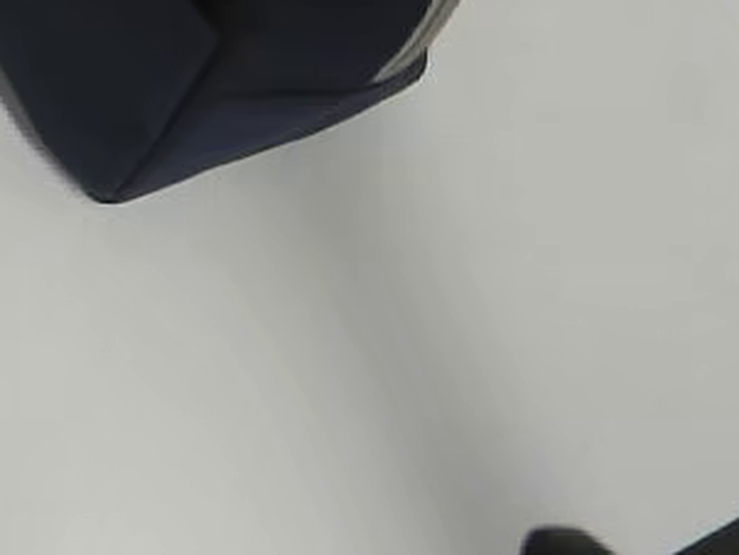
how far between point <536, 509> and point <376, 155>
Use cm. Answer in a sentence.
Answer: The distance separating point <536, 509> and point <376, 155> is roughly 14.2 centimetres.
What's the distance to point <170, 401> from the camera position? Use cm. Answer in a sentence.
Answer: From the viewpoint of this photo, point <170, 401> is 39.9 centimetres away.
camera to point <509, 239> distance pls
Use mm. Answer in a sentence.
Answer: In this image, the depth of point <509, 239> is roughly 471 millimetres.
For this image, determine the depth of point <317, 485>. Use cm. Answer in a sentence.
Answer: From the lens, point <317, 485> is about 41.3 centimetres away.
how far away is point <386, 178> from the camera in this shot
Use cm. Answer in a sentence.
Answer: The camera sees point <386, 178> at a depth of 45.6 centimetres.
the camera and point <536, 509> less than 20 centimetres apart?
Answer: Nope.
